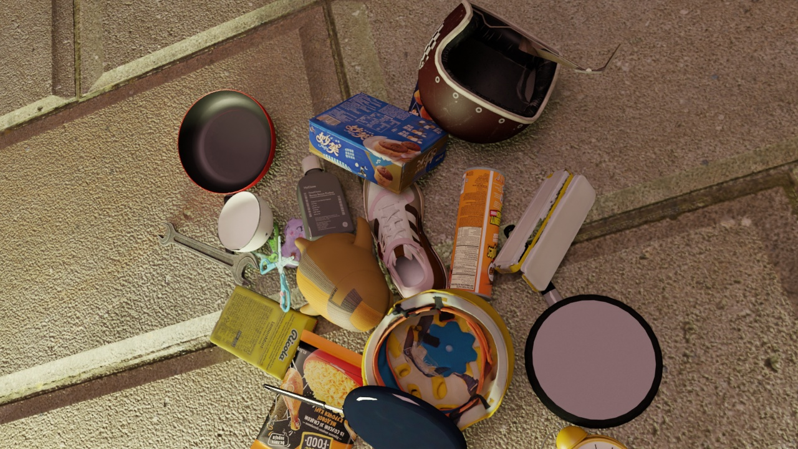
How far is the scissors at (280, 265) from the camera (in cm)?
102.8
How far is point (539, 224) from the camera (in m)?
0.90
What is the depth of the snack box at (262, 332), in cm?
105.0
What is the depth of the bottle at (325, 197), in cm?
107.3
